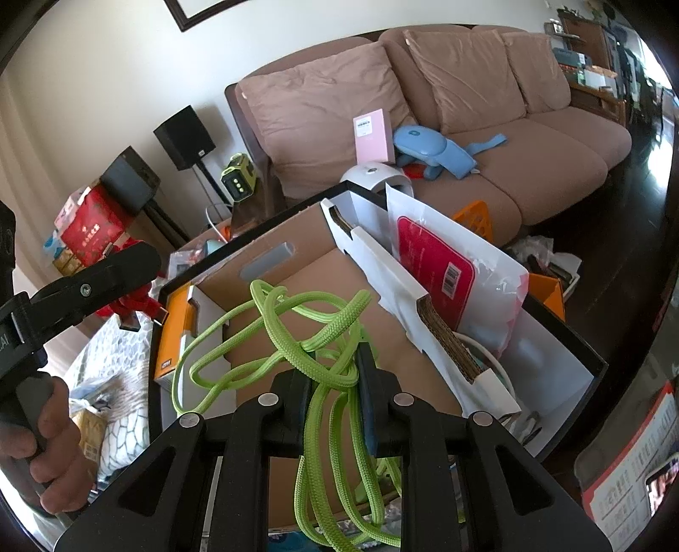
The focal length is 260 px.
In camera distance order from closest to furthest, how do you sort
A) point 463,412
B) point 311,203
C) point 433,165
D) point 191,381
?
point 463,412
point 191,381
point 311,203
point 433,165

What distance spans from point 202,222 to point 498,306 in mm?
1267

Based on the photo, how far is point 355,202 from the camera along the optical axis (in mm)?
333

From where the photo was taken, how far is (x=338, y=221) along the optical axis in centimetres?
25.1

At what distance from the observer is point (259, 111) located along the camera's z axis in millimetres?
731

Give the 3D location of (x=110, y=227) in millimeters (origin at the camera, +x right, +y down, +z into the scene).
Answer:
(-789, -200, 665)

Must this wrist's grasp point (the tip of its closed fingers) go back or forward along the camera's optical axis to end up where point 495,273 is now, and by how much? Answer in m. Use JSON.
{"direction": "forward", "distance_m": 0.021}

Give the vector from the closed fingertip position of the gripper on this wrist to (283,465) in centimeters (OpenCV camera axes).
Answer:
(-3.8, 9.8, 3.0)

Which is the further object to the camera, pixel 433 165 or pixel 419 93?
pixel 419 93

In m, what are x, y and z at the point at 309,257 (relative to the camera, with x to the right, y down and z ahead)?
(-0.027, -0.029, 0.300)

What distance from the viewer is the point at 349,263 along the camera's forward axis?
27.6 centimetres

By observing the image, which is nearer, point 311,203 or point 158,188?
point 311,203

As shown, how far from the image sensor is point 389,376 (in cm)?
9.4

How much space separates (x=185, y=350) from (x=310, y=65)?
96.8 centimetres

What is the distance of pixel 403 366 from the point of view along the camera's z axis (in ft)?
0.58

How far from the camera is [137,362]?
12.47 inches

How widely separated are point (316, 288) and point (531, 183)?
2.288 ft

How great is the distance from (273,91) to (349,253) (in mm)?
783

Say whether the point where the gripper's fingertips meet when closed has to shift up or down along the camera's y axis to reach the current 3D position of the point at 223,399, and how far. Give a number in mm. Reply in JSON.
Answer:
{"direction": "down", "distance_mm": 62}

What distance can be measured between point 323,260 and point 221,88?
3.447ft

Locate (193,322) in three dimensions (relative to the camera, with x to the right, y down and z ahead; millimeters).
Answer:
(-142, 40, 239)

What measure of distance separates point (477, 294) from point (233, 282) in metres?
0.25

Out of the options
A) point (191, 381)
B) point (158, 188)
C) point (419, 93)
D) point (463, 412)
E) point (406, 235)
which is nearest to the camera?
point (463, 412)

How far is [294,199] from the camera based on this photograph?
81.0 centimetres

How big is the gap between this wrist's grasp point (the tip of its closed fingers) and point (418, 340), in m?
0.07

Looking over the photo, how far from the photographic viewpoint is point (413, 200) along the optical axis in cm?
20.9

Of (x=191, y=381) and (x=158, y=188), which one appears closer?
(x=191, y=381)
